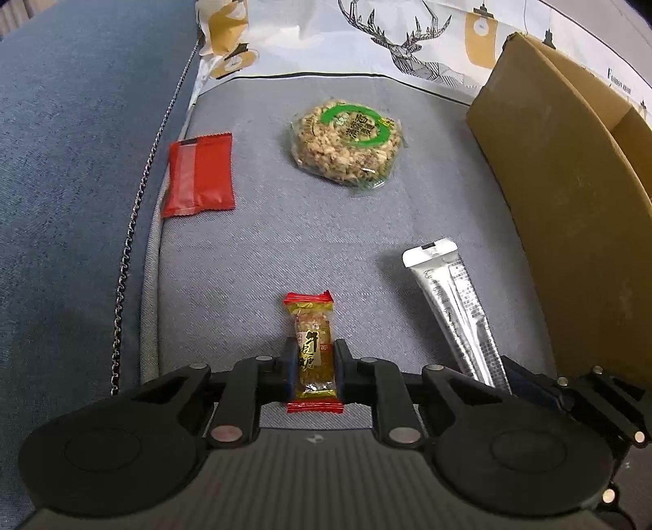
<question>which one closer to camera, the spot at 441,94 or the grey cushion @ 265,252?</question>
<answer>The nearer one is the grey cushion @ 265,252.</answer>
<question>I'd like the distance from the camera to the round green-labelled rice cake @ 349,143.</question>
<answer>The camera is 21.1 centimeters from the round green-labelled rice cake @ 349,143.</answer>
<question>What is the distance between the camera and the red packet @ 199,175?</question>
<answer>The depth is 21.1 centimeters.</answer>
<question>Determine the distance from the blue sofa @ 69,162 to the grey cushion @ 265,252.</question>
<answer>The distance is about 13.5 centimeters.</answer>
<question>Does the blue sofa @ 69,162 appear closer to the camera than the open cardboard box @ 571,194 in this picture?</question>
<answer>Yes</answer>
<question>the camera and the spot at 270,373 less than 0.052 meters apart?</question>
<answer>No</answer>
